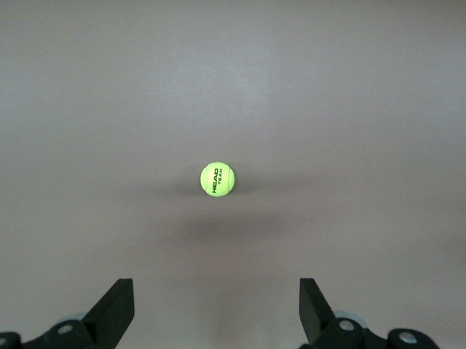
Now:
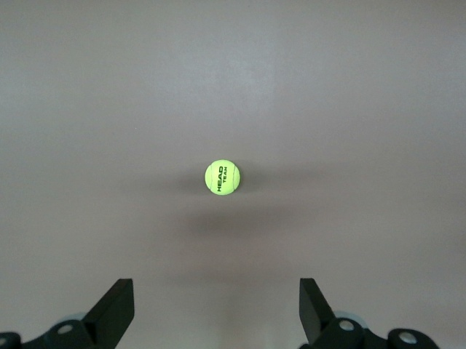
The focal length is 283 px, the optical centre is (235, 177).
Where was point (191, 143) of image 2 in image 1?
[188, 146]
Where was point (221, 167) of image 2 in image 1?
[217, 169]
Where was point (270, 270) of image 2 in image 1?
[264, 271]
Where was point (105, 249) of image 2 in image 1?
[100, 250]
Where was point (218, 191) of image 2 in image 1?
[213, 193]
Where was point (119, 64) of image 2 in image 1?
[118, 68]
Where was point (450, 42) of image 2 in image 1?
[434, 53]
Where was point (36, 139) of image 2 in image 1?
[33, 141]
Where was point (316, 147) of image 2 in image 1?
[308, 150]
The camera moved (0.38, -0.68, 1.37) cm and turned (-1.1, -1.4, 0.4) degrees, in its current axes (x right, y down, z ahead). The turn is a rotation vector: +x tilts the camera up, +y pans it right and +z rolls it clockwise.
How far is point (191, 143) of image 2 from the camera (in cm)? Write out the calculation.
In image 1: (188, 146)
Lens distortion: small
Corrected for the turn = (188, 146) rotated by (1.1, 1.4, -0.4) degrees = (195, 141)
Shift in x = 195 - 191 = 4 px, too small to triangulate
Depth ≈ 55.7 cm
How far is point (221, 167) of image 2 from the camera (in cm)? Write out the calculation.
In image 1: (217, 169)
Lens distortion: small
Corrected for the turn = (217, 169) rotated by (1.1, 1.4, -0.4) degrees = (224, 164)
Shift in x = 224 - 221 = 3 px, too small to triangulate
Depth ≈ 51.2 cm
